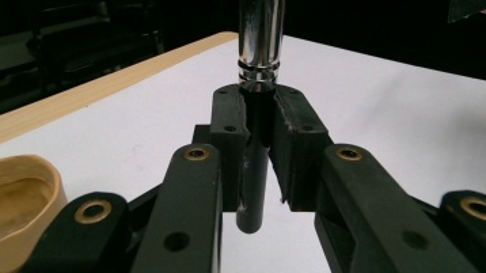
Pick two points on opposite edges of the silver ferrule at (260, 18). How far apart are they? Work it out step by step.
Actual size ≈ 1.2 cm
Edges: (240, 17), (281, 20)
Apparent size = √((281 − 240)² + (20 − 17)²) = 41 px
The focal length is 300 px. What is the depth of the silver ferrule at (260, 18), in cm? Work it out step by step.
Distance from the camera = focal length × actual size ÷ apparent size = 300 × 1.2 ÷ 41 = 8.8 cm
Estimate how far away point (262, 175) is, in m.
0.110
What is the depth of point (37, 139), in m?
0.309
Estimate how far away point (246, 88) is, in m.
0.097
